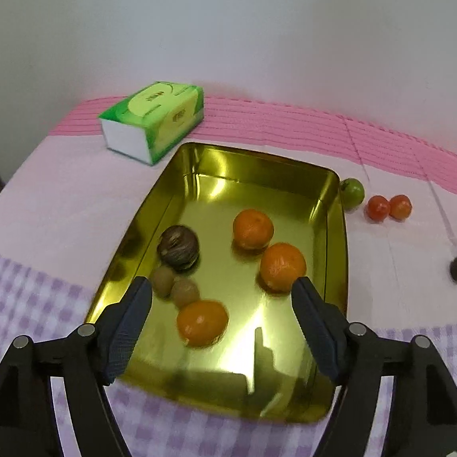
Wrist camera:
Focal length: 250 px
[INFO] the green tomato near (352,192) distance from viewpoint: 0.247 meters
[INFO] depth of the gold tin tray near (259,372): 0.164 meters
[INFO] the dark wrinkled fruit near (178,248) depth (from camera): 0.207 meters
